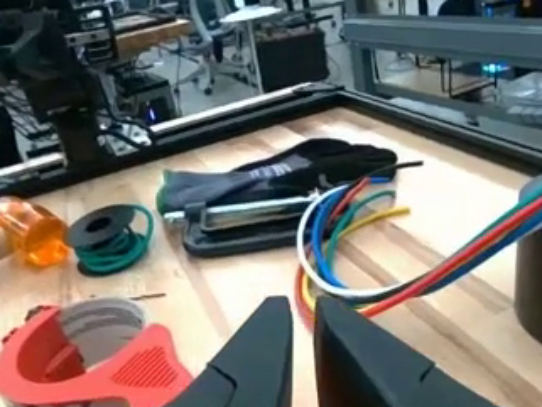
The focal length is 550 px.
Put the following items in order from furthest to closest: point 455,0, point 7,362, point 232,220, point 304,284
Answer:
point 455,0 > point 232,220 > point 304,284 > point 7,362

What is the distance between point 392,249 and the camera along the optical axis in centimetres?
43.0

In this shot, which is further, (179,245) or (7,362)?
(179,245)

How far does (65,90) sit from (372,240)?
42.9 centimetres

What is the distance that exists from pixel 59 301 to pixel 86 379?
8.33 inches

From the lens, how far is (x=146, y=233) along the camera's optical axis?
1.724 ft

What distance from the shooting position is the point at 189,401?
6.3cm

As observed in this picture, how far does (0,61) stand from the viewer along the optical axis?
1.582 ft

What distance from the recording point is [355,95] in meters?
0.787

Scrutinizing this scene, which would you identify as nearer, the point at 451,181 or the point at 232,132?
the point at 451,181

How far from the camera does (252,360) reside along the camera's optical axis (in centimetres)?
7.4

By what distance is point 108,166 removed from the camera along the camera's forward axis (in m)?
0.733

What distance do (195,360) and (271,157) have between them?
31.4 centimetres

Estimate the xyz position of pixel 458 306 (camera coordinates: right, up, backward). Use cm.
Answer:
(12.0, -6.6, -35.1)

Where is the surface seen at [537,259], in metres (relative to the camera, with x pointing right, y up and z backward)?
(0.141, -0.030, -0.293)

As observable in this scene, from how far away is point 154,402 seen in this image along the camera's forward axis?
233 millimetres

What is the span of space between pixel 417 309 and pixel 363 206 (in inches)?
6.20

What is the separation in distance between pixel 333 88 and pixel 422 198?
1.217 feet

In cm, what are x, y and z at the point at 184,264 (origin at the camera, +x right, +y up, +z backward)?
(-7.5, -5.3, -46.6)

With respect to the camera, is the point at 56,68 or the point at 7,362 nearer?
the point at 7,362

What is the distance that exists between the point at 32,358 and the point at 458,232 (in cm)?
32.1

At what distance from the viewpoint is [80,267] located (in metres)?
0.499

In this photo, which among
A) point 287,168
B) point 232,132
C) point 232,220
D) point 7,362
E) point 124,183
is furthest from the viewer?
point 232,132
